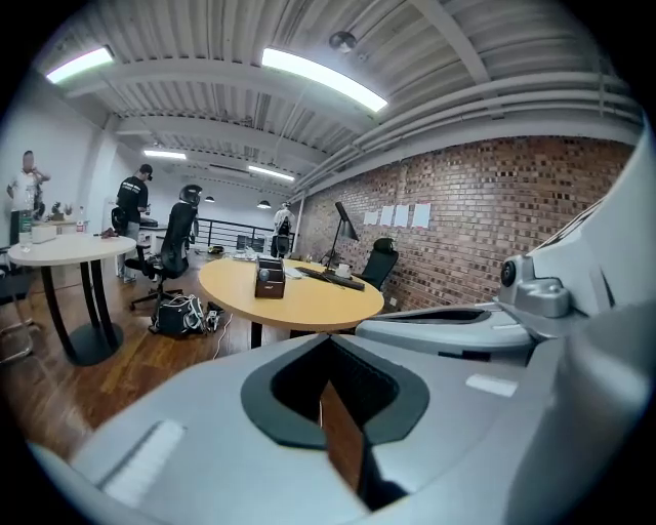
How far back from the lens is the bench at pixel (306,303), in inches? 22.0in
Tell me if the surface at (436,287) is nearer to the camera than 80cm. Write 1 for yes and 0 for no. 0
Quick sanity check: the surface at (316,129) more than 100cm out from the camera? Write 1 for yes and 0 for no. 1
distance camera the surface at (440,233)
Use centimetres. 148.9cm
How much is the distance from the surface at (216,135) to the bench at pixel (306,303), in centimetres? 373.9cm
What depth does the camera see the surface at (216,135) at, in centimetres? 216.9cm
